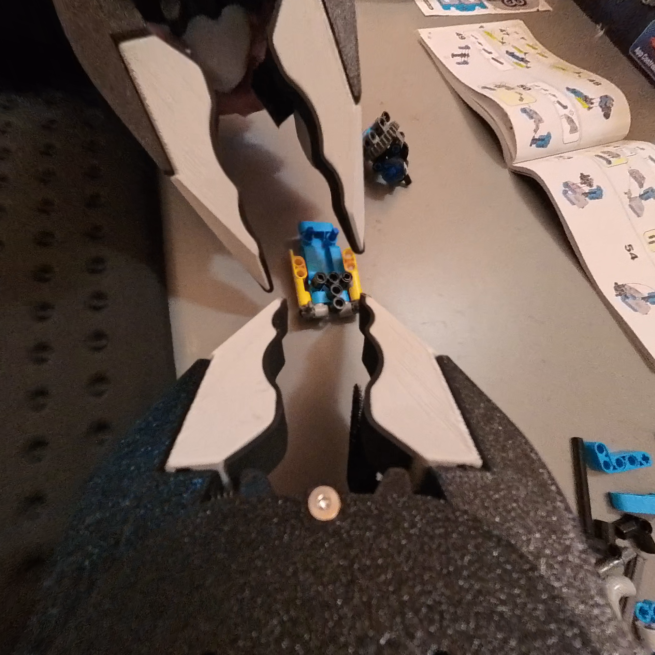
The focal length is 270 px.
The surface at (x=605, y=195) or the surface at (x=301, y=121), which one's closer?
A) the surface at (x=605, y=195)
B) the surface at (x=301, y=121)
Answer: B
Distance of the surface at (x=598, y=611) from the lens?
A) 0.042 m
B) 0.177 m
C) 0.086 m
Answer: A
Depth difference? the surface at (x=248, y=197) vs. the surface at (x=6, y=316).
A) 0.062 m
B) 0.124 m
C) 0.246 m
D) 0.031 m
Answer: A
